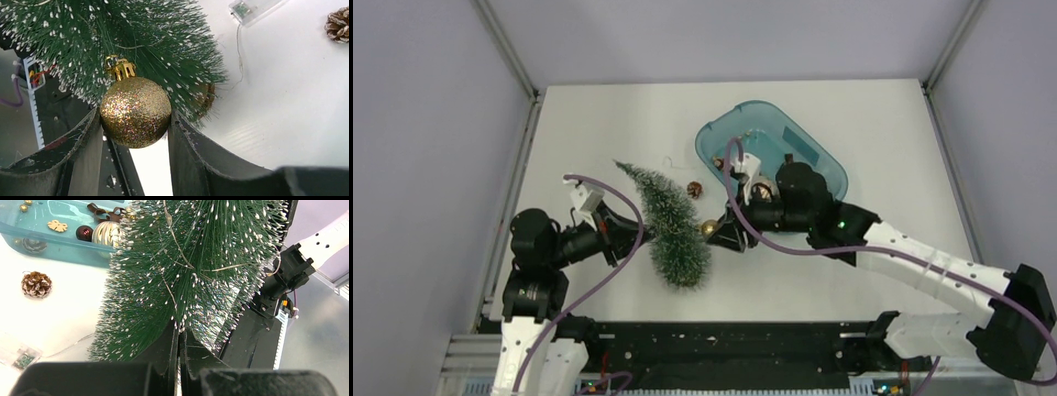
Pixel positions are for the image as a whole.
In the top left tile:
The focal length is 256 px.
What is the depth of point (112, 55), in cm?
14.9
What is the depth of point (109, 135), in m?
0.102
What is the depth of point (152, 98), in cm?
12.7
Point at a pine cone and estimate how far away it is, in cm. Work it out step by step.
Pixel: (340, 24)
Edge pixels: (337, 9), (337, 42)
Span in the image = 42 - 9 = 33 px
Real span: about 3.9 cm
Distance from the camera = focal length * real span / span in the image = 256 * 3.9 / 33 = 30.3 cm
